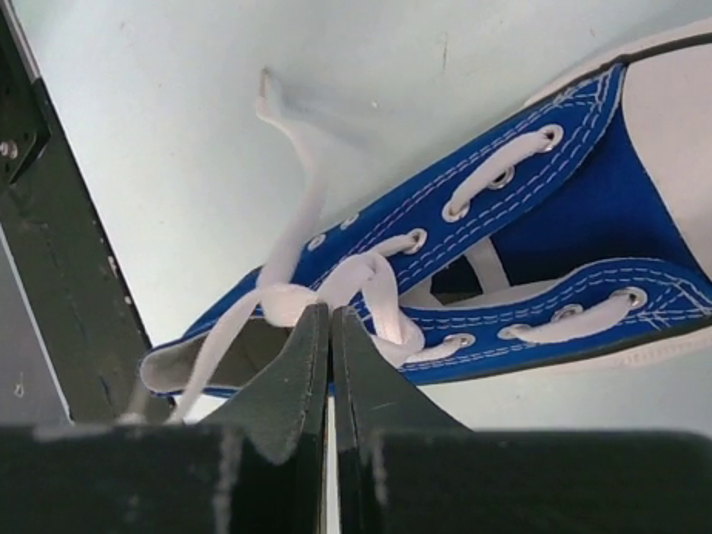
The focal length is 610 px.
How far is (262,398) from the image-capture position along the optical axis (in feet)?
0.29

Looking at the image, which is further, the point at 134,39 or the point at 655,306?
the point at 134,39

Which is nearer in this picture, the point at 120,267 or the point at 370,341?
the point at 370,341

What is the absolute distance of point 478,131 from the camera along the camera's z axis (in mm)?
230

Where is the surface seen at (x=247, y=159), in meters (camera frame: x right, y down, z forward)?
(-0.055, -0.055, 0.304)

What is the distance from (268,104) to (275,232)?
63mm

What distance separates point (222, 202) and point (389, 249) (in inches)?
6.18

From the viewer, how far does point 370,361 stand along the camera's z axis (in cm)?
10.5

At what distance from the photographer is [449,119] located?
0.773ft

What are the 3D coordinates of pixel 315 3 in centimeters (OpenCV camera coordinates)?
(-1.8, -11.7, 26.4)

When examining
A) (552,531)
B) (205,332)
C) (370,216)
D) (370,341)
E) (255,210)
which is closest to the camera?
(552,531)

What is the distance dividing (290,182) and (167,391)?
4.39 inches

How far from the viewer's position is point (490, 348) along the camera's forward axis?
7.48 inches

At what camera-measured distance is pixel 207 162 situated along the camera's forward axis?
1.058 feet

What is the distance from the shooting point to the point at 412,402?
0.290ft

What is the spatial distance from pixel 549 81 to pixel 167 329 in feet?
0.86

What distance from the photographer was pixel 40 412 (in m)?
0.48
